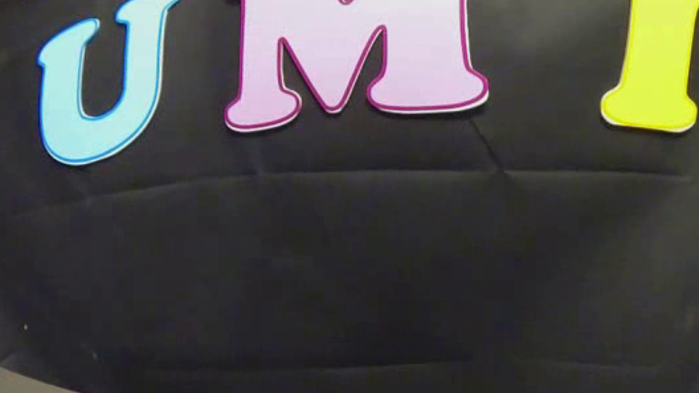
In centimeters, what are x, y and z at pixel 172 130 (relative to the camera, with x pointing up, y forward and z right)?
(12.5, 61.4, -27.4)

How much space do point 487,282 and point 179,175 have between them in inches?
19.39

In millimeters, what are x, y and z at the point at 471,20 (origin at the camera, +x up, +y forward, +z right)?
(266, 505, 132)

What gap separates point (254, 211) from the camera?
0.613 metres

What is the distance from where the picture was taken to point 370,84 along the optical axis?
54.8 centimetres

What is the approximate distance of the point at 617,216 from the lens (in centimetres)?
51.1

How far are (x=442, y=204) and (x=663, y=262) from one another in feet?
1.136

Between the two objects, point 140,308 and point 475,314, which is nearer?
point 475,314

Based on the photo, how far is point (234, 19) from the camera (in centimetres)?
56.7

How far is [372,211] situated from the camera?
581 mm

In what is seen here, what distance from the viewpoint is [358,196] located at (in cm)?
58.1

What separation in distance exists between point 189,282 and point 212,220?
126 mm

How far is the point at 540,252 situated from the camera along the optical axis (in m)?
0.544

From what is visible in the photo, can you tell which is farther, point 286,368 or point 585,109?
point 286,368

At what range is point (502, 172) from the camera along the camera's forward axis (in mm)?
535

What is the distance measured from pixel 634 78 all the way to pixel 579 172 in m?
0.173

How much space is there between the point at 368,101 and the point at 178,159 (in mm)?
297

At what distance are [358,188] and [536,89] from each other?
0.272 metres

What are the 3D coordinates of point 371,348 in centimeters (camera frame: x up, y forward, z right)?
(-26.0, 62.2, 2.5)

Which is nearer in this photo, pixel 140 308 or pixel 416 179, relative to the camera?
pixel 416 179

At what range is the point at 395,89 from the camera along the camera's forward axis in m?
0.543
